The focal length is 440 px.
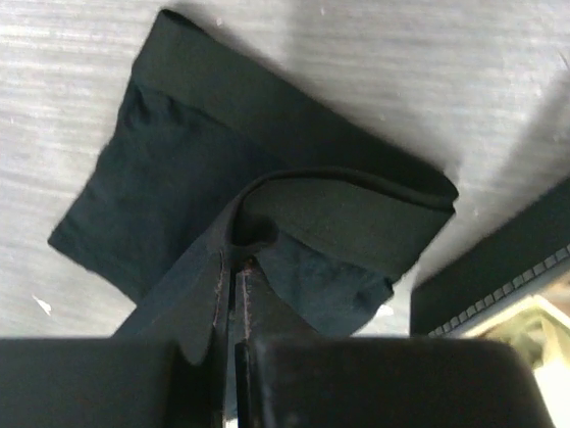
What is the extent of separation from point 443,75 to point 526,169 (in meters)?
0.06

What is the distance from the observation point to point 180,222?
266mm

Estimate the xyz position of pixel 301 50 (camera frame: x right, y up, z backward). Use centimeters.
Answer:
(0.7, 7.4, -20.1)

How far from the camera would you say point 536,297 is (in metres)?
0.18

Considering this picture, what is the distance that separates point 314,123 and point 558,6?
0.337ft

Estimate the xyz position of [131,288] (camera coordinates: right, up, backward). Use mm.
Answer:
(-111, -54, -309)

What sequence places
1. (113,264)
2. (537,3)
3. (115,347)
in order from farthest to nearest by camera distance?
(113,264), (537,3), (115,347)

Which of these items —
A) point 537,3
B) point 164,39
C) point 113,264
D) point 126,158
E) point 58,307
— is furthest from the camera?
point 58,307

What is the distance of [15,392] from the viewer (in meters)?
0.03

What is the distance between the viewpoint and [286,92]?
0.21m

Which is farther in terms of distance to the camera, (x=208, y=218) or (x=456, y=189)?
(x=208, y=218)

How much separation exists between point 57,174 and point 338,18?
7.92 inches

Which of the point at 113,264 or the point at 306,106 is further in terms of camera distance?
the point at 113,264

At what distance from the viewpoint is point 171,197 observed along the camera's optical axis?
0.26 meters

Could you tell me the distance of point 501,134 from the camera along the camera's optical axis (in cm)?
20.2

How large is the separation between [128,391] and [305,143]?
7.73 inches

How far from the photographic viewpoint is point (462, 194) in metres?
0.22

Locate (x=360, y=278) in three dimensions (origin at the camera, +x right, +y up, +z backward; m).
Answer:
(0.041, -0.035, -0.250)

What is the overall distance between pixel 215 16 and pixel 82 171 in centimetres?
13.6

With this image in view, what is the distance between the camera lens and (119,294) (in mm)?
327

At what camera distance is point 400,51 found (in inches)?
7.59

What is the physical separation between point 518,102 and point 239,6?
0.13 metres
